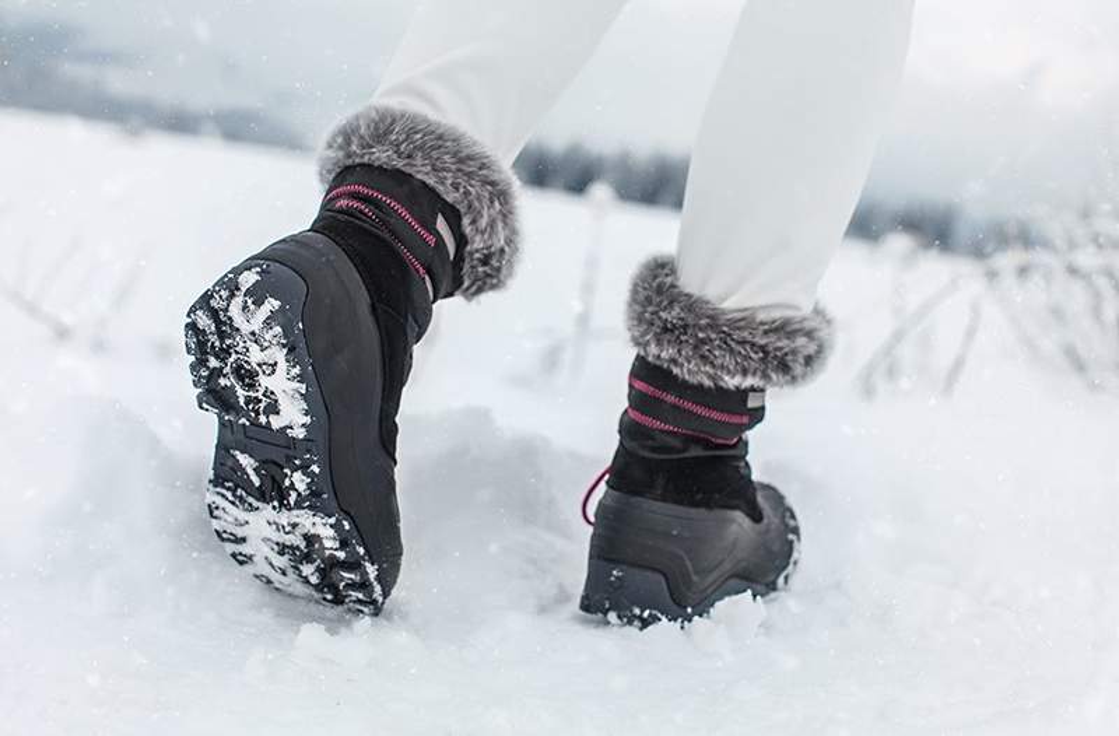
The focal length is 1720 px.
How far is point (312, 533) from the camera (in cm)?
118.4
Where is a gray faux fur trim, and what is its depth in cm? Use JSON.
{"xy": [721, 336], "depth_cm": 129.7}
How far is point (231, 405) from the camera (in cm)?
117.6
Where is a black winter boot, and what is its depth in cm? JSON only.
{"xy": [341, 351], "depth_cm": 117.9}
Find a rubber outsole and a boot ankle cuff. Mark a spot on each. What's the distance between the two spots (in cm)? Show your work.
Rubber outsole: at (276, 440), depth ≈ 117.1 cm
Boot ankle cuff: at (444, 177), depth ≈ 126.5 cm
Difference across the image ≈ 21.8 cm
Depth difference = 126.5 − 117.1 = 9.4 cm
Straight-line distance = √(difference across the image² + depth difference²) = √(21.8² + 9.4²) = 23.7 cm
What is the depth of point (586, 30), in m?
1.30
